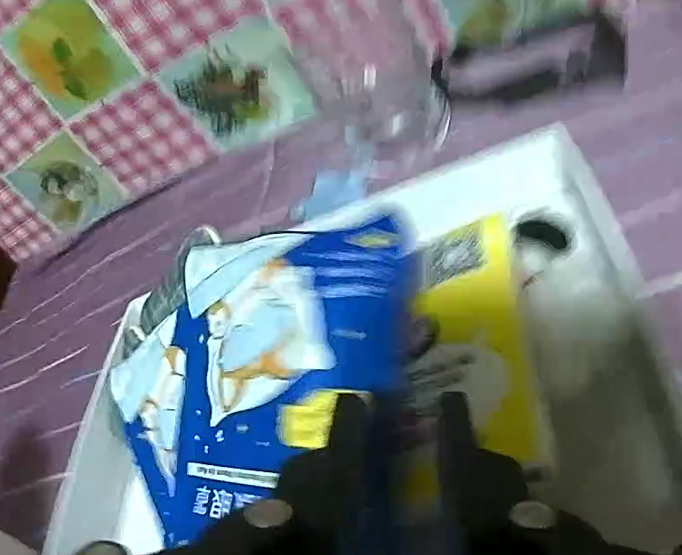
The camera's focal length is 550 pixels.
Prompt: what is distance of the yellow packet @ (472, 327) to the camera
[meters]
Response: 0.151 meters

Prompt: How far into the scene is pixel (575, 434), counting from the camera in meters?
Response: 0.169 meters

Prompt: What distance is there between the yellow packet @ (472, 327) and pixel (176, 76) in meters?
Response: 0.400 meters

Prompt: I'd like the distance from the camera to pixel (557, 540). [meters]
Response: 0.071 meters

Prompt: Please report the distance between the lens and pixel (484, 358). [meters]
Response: 0.142 meters

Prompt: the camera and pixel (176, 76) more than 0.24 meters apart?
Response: Yes

